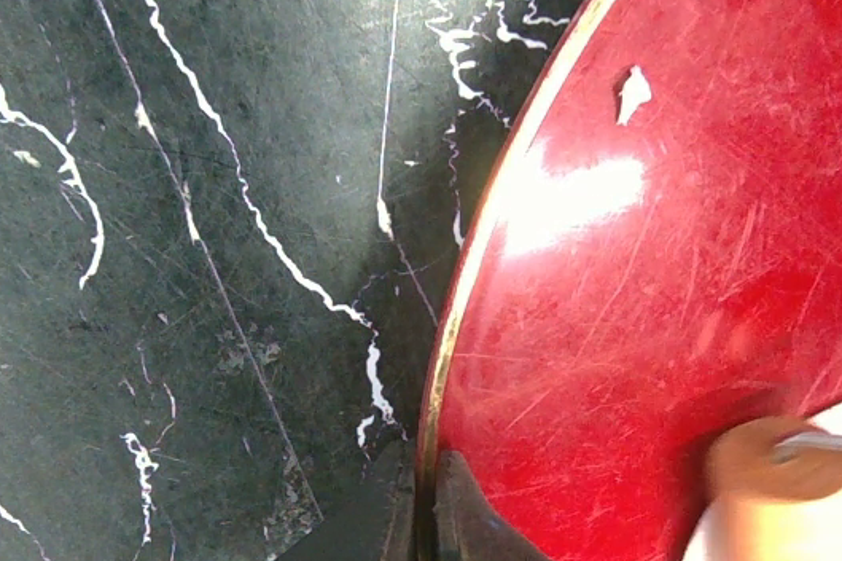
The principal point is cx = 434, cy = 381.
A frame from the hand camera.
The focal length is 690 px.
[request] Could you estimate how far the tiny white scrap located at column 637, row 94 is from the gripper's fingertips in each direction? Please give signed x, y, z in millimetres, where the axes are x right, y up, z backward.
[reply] 38, 69, 28
